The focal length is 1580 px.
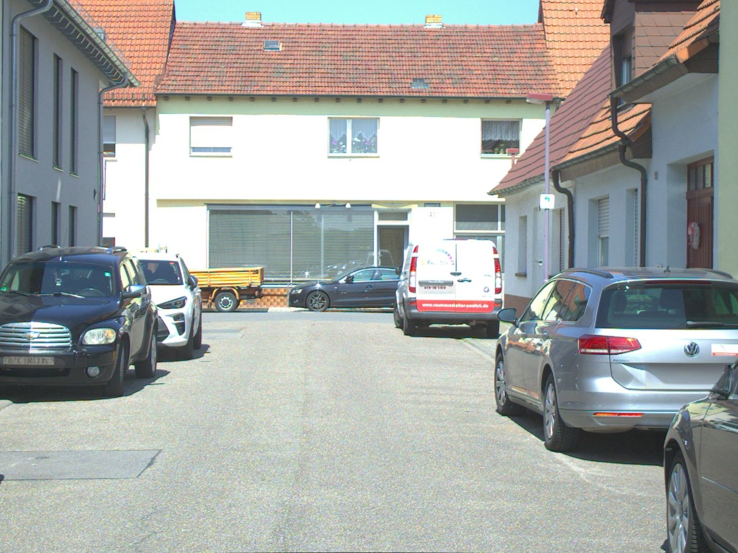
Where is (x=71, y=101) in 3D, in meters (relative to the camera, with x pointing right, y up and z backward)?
(-5.92, 3.47, -31.36)

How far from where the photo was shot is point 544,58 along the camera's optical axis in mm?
51084

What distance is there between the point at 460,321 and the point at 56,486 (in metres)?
19.8

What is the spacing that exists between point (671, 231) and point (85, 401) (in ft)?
29.3

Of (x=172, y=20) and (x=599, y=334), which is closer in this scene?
(x=599, y=334)

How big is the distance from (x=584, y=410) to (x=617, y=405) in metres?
0.39

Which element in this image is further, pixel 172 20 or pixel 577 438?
pixel 172 20

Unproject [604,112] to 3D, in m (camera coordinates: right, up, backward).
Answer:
(4.58, 3.17, -30.79)

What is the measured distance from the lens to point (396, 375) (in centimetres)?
2051

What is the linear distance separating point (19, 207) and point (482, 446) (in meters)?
14.5

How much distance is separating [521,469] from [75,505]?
3.51 m

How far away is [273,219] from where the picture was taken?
173 ft

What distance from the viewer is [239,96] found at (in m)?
48.3

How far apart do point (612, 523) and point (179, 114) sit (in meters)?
40.4

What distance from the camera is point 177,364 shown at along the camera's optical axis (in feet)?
73.2

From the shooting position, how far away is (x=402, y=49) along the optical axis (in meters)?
51.6

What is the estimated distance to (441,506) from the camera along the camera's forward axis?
32.3ft

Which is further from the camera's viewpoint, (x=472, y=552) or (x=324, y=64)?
(x=324, y=64)

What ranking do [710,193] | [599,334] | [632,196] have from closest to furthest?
[599,334], [710,193], [632,196]

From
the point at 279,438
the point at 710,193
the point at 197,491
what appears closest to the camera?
the point at 197,491

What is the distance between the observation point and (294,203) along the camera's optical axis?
160 ft

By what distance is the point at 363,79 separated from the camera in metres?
49.5

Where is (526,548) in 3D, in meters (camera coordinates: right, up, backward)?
(0.85, -1.45, -8.52)
